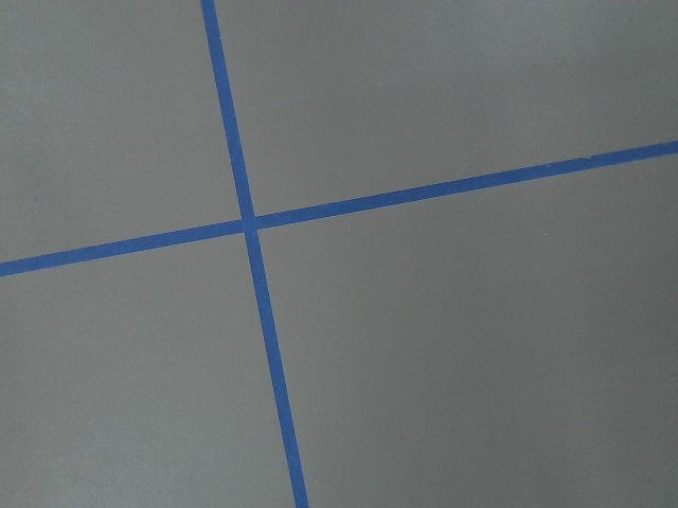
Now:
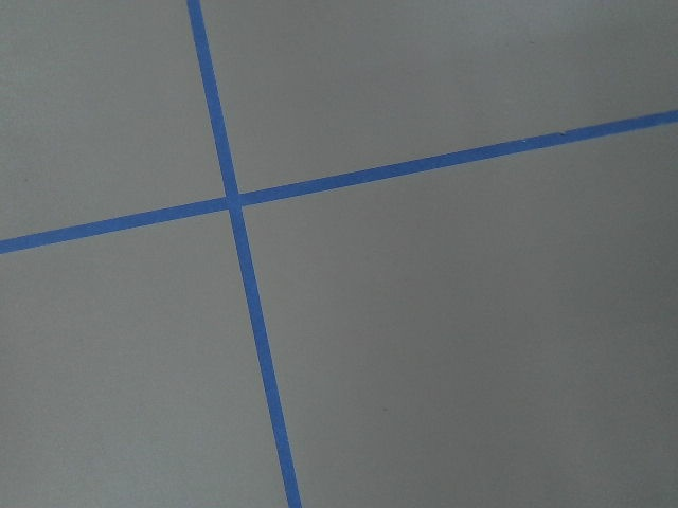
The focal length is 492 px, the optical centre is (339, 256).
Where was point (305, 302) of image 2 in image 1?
[321, 328]
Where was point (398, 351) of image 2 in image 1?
[415, 380]
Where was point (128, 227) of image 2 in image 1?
[141, 249]
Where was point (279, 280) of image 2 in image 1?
[294, 306]
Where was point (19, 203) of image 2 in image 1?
[29, 223]
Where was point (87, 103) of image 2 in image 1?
[99, 120]
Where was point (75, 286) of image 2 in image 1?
[86, 309]
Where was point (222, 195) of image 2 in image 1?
[238, 217]
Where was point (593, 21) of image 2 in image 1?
[622, 43]
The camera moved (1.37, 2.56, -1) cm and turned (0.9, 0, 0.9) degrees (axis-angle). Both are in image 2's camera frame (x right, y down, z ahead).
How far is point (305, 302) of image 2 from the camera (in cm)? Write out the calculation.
Same point in image 1: (321, 328)
Lens distortion: small
Corrected for the turn = (321, 328) rotated by (-0.9, 0, -0.9) degrees = (322, 336)
Disparity in y = 336 - 302 = 34 px
Pixels from centre = 336 - 256 = 80 px
Depth = (focal length × move down - pixels from centre × move ahead) / disparity = (492 × 2.56 - 80 × (-1)) / 34 = (1259.52 - (-80)) / 34 = 1339.52 / 34 = 39.4 cm
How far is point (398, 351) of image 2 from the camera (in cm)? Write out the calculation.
Same point in image 1: (415, 380)
Lens distortion: small
Corrected for the turn = (415, 380) rotated by (-0.9, 0, -0.9) degrees = (417, 387)
Disparity in y = 387 - 351 = 36 px
Pixels from centre = 387 - 256 = 131 px
Depth = (focal length × move down - pixels from centre × move ahead) / disparity = (492 × 2.56 - 131 × (-1)) / 36 = (1259.52 - (-131)) / 36 = 1390.52 / 36 = 38.6 cm
